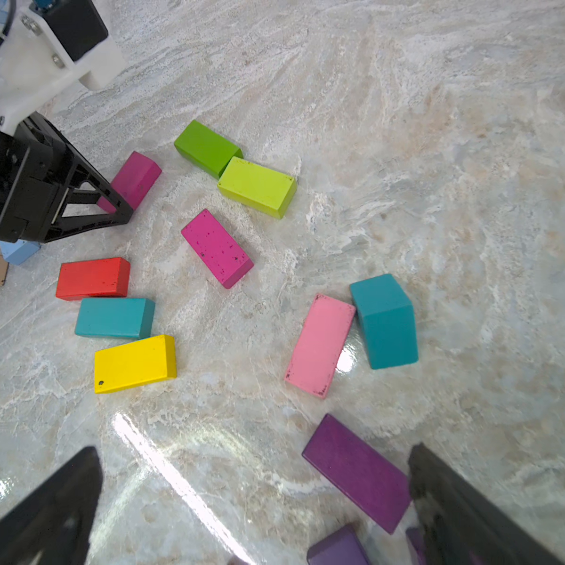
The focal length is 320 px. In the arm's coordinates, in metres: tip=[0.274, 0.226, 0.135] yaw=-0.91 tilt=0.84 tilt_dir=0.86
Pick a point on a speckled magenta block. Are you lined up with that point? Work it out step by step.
Speckled magenta block: at (208, 238)
Spot straight below the gripper: (301, 434)
Offset right in the picture ≈ -0.068 m
Offset up in the picture ≈ 0.133 m
Picture right, in the arm's axes = (cos(yaw), sin(yaw)) = (cos(-0.91), sin(-0.91)) = (0.614, -0.790)
Picture up, in the arm's axes = (-sin(yaw), cos(yaw)) = (0.790, 0.614)
Move = offset right × picture right + offset up × picture up = -0.068 × (0.614, -0.790) + 0.133 × (0.790, 0.614) = (0.063, 0.135) m
Target = tip + move = (0.274, 0.226) + (0.063, 0.135) = (0.337, 0.361) m
Distance to move = √(0.063² + 0.135²) = 0.149 m
Lined up (within 0.02 m)? 0.149 ≥ 0.02, so no
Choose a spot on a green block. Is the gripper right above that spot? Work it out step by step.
Green block: at (202, 146)
Spot straight below the gripper: (301, 434)
Offset right in the picture ≈ -0.079 m
Offset up in the picture ≈ 0.218 m
Picture right, in the arm's axes = (cos(yaw), sin(yaw)) = (cos(-0.91), sin(-0.91)) = (0.614, -0.790)
Picture up, in the arm's axes = (-sin(yaw), cos(yaw)) = (0.790, 0.614)
Move = offset right × picture right + offset up × picture up = -0.079 × (0.614, -0.790) + 0.218 × (0.790, 0.614) = (0.124, 0.196) m
Target = tip + move = (0.274, 0.226) + (0.124, 0.196) = (0.398, 0.422) m
Distance to move = √(0.124² + 0.196²) = 0.232 m
Lined up (within 0.02 m)? 0.232 ≥ 0.02, so no
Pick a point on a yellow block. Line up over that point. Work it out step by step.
Yellow block: at (136, 363)
Spot straight below the gripper: (301, 434)
Offset right in the picture ≈ -0.119 m
Offset up in the picture ≈ 0.043 m
Picture right, in the arm's axes = (cos(yaw), sin(yaw)) = (cos(-0.91), sin(-0.91)) = (0.614, -0.790)
Picture up, in the arm's axes = (-sin(yaw), cos(yaw)) = (0.790, 0.614)
Move = offset right × picture right + offset up × picture up = -0.119 × (0.614, -0.790) + 0.043 × (0.790, 0.614) = (-0.039, 0.120) m
Target = tip + move = (0.274, 0.226) + (-0.039, 0.120) = (0.235, 0.346) m
Distance to move = √((-0.039)² + 0.120²) = 0.126 m
Already lined up (within 0.02 m)? 0.126 ≥ 0.02, so no
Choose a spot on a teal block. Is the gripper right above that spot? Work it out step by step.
Teal block: at (384, 304)
Spot straight below the gripper: (301, 434)
Offset right in the picture ≈ 0.057 m
Offset up in the picture ≈ 0.072 m
Picture right, in the arm's axes = (cos(yaw), sin(yaw)) = (cos(-0.91), sin(-0.91)) = (0.614, -0.790)
Picture up, in the arm's axes = (-sin(yaw), cos(yaw)) = (0.790, 0.614)
Move = offset right × picture right + offset up × picture up = 0.057 × (0.614, -0.790) + 0.072 × (0.790, 0.614) = (0.092, -0.001) m
Target = tip + move = (0.274, 0.226) + (0.092, -0.001) = (0.366, 0.225) m
Distance to move = √(0.092² + (-0.001)²) = 0.092 m
Lined up (within 0.02 m)? 0.092 ≥ 0.02, so no
